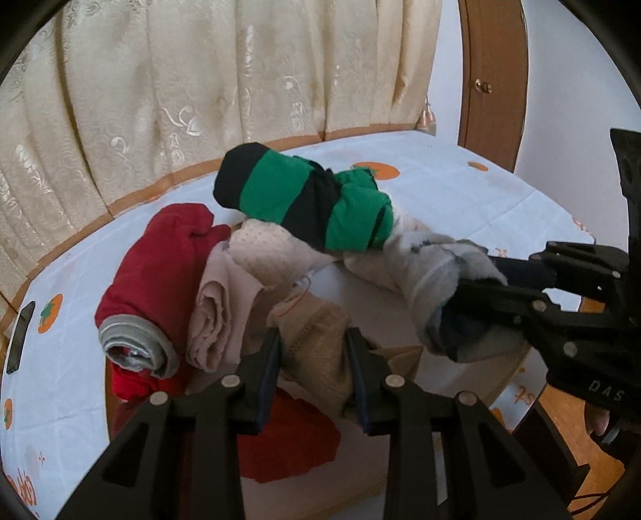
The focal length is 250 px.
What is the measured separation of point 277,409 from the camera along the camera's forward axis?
115 mm

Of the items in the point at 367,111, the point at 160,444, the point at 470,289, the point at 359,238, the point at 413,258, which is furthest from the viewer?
the point at 367,111

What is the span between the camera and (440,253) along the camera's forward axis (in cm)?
11.3

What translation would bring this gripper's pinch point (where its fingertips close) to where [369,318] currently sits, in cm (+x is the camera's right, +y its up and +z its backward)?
(4.5, -0.2, -6.3)

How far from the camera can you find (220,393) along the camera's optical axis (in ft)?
0.233

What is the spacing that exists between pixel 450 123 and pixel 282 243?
93.5cm

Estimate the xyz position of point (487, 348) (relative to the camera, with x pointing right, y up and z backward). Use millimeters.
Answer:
(86, -37, -94)

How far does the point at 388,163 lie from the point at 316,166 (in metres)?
0.297

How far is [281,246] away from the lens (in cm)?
17.2

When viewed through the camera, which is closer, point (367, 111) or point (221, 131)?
point (221, 131)

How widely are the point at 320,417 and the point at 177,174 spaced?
0.497 metres

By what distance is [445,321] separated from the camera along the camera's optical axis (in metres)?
0.112

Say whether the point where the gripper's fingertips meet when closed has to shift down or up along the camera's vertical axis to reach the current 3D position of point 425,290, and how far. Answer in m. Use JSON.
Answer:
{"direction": "up", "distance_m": 0.026}

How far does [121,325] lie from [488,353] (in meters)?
0.190

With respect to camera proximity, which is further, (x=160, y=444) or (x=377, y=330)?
(x=377, y=330)

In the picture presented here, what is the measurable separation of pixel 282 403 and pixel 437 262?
0.110 meters

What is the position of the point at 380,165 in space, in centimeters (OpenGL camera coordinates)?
(12.1, 19.7, -40.2)

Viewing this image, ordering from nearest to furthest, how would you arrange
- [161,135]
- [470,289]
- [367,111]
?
[470,289] → [161,135] → [367,111]

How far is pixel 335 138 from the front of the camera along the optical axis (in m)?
0.530

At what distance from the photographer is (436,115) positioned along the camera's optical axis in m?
0.643

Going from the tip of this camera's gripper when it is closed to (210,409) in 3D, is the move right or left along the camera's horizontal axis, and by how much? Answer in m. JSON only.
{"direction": "left", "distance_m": 0.032}

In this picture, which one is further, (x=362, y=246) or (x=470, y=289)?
(x=362, y=246)

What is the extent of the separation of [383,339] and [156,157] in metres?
0.492

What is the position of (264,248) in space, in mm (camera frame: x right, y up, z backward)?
(-34, 18, -168)

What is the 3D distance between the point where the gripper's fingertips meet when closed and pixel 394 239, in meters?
0.078

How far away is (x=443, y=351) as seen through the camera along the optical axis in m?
0.112

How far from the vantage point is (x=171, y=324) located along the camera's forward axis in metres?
0.123
